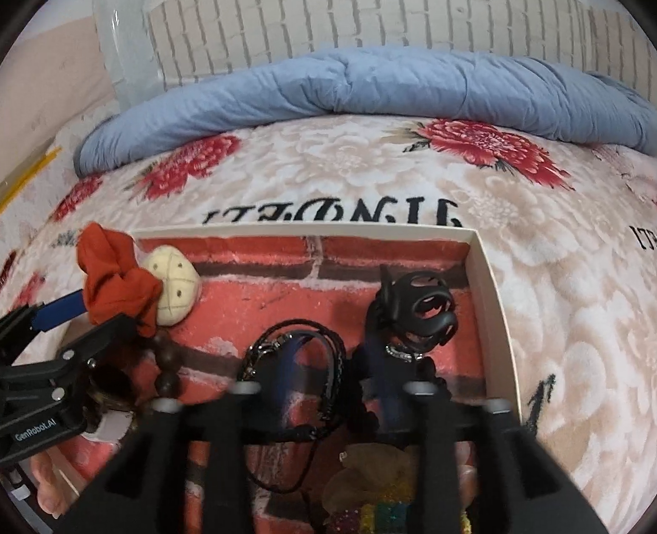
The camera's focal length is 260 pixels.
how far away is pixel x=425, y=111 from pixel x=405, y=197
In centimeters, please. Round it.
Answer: 32 centimeters
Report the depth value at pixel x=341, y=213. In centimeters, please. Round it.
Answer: 24 centimeters
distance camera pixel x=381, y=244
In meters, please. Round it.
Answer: 0.19 meters
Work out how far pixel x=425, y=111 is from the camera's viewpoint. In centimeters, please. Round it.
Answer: 43 centimeters
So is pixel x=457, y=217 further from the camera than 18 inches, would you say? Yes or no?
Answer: no
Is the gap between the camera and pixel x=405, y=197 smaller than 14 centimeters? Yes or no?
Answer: no
